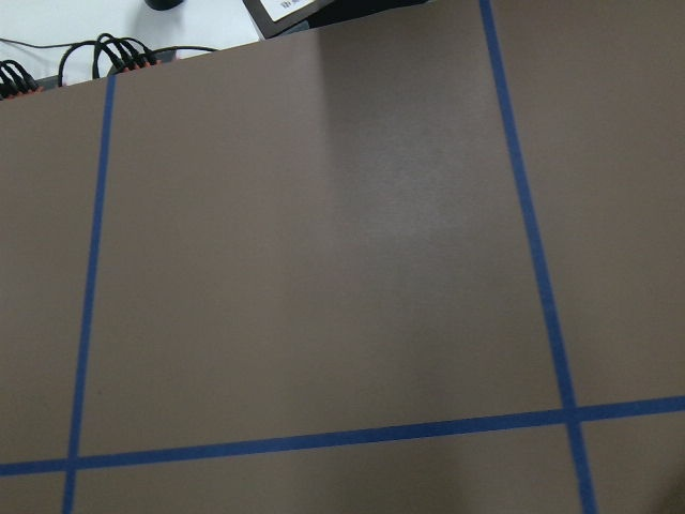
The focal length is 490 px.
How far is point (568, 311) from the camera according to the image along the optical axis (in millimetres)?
375

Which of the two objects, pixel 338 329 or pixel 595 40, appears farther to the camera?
pixel 595 40

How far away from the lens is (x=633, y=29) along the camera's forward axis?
441mm

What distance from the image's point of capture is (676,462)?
33.4 cm

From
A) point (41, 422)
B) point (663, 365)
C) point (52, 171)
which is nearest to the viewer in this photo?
point (663, 365)

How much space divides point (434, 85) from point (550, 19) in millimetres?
125

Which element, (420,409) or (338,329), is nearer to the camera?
(420,409)

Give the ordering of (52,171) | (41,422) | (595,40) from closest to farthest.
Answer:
1. (41,422)
2. (595,40)
3. (52,171)

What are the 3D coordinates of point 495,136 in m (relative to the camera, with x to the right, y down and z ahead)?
(0.132, -0.103, 0.429)

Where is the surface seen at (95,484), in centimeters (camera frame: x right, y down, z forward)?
(-19.4, 18.1, 38.7)

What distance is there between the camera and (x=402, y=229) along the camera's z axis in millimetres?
415

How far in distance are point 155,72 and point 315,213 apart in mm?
240

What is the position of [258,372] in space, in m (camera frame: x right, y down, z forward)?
(-0.068, 0.094, 0.396)

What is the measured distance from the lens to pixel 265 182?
449mm

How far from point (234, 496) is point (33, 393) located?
0.199 m

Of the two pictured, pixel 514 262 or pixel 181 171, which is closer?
pixel 514 262

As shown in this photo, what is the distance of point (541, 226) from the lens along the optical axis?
398mm

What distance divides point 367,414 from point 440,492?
2.87 inches

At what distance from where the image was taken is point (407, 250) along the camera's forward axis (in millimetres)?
409

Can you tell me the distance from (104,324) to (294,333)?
0.171 metres

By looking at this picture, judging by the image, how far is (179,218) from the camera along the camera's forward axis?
45.1 centimetres

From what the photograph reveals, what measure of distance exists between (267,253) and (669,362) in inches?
12.56

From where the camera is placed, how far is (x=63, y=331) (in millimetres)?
433
